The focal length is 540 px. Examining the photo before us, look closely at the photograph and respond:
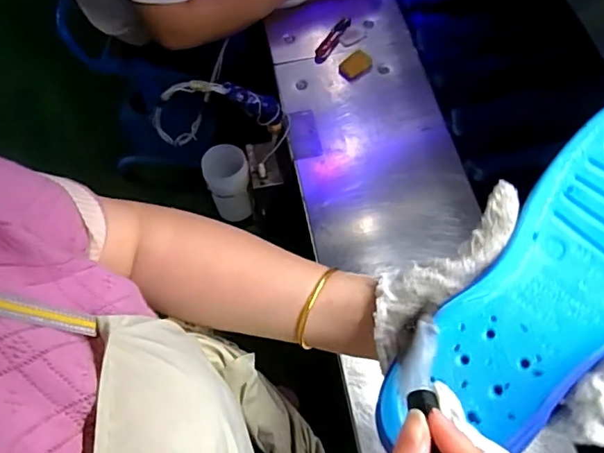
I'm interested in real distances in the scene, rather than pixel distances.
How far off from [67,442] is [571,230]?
0.283 m

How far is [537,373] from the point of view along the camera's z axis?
296mm

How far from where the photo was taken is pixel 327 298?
365 mm

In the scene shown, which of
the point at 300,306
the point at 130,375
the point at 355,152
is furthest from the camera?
the point at 355,152

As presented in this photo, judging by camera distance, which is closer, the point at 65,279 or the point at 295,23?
the point at 65,279

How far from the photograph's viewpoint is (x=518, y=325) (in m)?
0.307

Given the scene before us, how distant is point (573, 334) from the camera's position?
29.5 centimetres

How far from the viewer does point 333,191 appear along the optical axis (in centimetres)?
78.0

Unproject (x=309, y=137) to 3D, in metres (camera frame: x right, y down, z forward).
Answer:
(0.012, -0.138, 0.826)

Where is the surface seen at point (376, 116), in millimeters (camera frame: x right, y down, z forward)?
(118, -176, 853)

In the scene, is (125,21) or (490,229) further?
(125,21)

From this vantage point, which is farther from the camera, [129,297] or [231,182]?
[231,182]

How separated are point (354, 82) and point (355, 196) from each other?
0.714 ft

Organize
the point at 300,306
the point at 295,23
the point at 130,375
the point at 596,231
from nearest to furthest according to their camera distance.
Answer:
the point at 130,375
the point at 596,231
the point at 300,306
the point at 295,23

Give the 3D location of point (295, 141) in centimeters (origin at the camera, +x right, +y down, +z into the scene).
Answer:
(-1.0, -13.0, 81.9)

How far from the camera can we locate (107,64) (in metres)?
1.231

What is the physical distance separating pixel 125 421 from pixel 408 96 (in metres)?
0.747

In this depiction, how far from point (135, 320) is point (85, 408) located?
0.189ft

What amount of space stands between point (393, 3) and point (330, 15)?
0.445 ft

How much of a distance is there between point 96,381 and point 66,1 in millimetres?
1108

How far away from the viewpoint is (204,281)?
1.224 feet

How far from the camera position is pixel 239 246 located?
1.255ft

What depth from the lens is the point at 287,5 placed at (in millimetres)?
951
